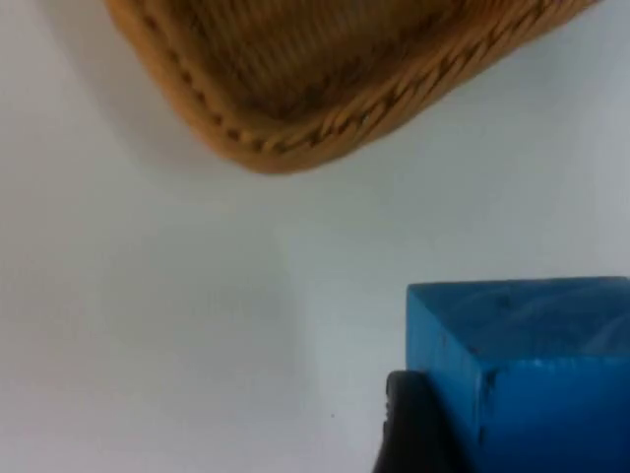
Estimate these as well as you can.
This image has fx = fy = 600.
The segment joining the point at (410, 39) and the blue cube seen at (522, 370) has a length of 21.4 centimeters.
The camera is separated from the point at (460, 353) by 9.4 centimeters.
Measured from the camera, the point at (17, 134) is 24.0 centimeters away.
The estimated distance from the point at (460, 353) to the point at (568, 100) is 24.6 centimeters.
Between the point at (345, 248) and the point at (392, 188), the distance is 3.6 centimeters.
The distance between the lens and the blue cube seen at (522, 370) is 8.5 centimeters.
Of the point at (568, 100) and the point at (436, 79), the one with the larger depth is the point at (568, 100).
Straight-line distance, the point at (436, 79) to the point at (17, 134): 16.3 centimeters.
